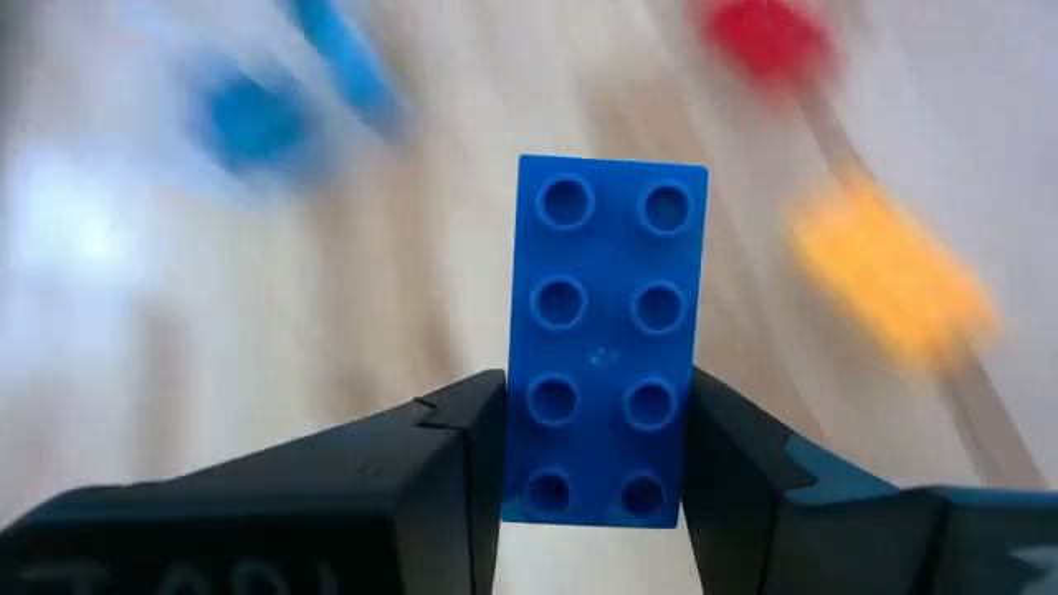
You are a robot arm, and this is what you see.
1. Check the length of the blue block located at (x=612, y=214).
About 0.060 m
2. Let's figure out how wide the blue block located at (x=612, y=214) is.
About 0.031 m
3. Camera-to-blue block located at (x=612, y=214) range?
About 0.090 m
